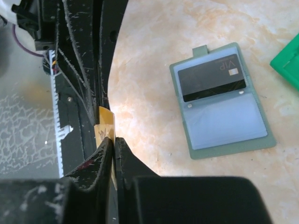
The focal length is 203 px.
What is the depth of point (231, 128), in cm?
27.0
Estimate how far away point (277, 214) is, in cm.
23.3
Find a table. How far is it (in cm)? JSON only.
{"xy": [146, 93], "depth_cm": 35.4}
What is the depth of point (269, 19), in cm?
28.8
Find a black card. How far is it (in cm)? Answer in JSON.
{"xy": [211, 77], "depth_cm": 29.6}
